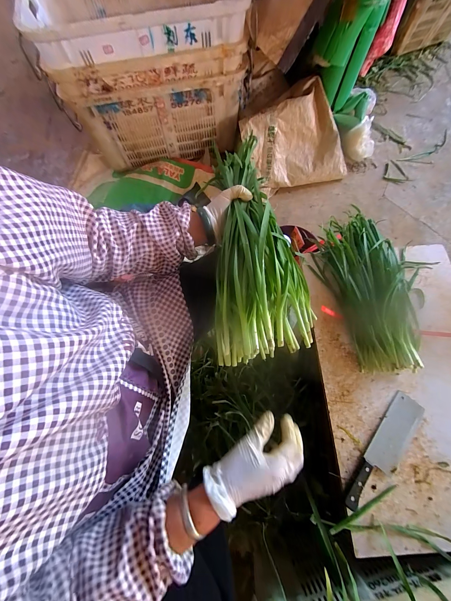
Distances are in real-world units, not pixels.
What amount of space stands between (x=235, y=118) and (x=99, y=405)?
1.192 m

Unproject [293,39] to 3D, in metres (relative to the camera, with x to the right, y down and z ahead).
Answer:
(0.226, -0.863, 0.781)

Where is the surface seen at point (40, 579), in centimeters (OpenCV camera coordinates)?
(-19.2, 28.9, 24.5)

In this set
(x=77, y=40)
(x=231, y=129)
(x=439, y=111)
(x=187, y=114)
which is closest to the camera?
(x=77, y=40)

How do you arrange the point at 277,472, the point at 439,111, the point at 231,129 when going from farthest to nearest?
1. the point at 439,111
2. the point at 231,129
3. the point at 277,472

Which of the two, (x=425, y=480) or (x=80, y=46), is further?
(x=80, y=46)

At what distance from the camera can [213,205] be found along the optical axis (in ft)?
1.446

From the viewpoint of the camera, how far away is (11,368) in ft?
0.519

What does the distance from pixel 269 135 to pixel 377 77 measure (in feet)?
3.661

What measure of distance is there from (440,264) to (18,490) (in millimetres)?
920

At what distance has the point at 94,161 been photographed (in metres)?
1.154

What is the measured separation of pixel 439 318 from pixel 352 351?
241 millimetres

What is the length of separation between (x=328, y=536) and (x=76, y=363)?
1.895 feet

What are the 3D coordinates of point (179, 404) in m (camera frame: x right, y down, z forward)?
(-0.089, 0.200, 0.453)

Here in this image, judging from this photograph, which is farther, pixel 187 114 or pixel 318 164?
pixel 318 164

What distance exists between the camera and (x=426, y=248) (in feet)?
2.197

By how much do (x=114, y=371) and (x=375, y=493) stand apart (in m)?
0.582

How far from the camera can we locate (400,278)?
0.578 metres

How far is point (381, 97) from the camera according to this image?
55.99 inches

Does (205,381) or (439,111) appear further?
(439,111)

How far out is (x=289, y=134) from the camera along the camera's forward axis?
1026mm

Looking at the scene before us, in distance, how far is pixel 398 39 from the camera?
4.789 feet

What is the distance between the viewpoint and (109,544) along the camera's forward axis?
290mm
